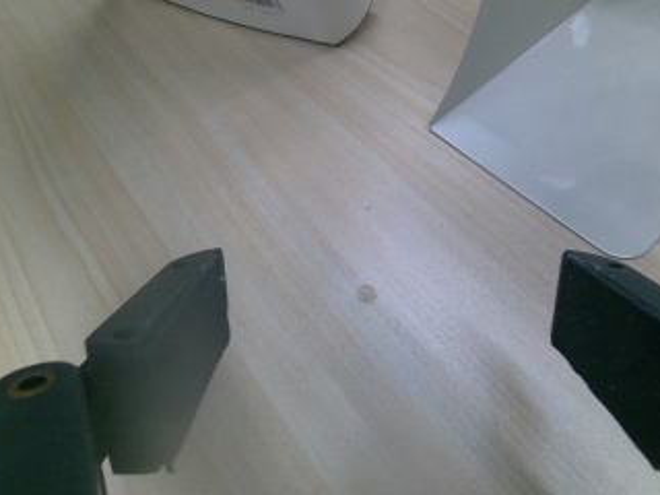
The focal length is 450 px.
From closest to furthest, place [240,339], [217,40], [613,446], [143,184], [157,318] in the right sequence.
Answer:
[157,318] → [613,446] → [240,339] → [143,184] → [217,40]

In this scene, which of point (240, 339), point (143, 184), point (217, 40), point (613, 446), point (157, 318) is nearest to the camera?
point (157, 318)

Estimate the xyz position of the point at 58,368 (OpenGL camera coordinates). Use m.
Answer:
(-0.037, -0.017, -0.063)

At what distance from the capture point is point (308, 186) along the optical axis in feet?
0.55

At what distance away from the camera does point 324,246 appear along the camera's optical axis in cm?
15.3

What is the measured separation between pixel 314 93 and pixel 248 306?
0.10 meters

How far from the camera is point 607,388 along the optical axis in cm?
8.0

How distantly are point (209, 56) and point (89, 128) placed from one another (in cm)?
6.3

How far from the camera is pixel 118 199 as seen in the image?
17.7cm

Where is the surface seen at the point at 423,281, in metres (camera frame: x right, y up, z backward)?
(0.030, -0.011, -0.142)

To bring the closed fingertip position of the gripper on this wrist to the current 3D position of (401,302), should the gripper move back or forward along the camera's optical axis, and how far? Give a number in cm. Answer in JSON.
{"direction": "forward", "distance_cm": 2.8}

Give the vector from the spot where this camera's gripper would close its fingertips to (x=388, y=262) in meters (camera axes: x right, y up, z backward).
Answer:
(0.005, 0.001, -0.035)

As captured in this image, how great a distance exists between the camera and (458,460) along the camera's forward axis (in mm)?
116

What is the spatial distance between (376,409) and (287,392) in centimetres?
2.6

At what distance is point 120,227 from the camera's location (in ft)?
0.56

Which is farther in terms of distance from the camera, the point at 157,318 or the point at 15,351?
the point at 15,351

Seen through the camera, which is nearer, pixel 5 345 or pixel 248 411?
pixel 248 411

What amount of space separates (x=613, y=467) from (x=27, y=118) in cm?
25.8

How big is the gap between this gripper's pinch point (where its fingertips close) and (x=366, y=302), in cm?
3.2

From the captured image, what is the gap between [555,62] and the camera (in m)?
0.18

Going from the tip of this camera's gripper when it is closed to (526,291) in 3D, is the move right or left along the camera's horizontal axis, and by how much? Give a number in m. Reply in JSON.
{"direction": "right", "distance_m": 0.046}

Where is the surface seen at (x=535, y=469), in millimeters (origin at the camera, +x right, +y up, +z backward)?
(53, -57, -112)

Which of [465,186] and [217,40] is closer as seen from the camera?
[465,186]

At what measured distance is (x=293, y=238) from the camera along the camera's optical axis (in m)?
0.16

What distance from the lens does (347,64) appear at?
0.645 feet

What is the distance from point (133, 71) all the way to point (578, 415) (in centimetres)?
22.8

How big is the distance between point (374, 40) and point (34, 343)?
0.589ft
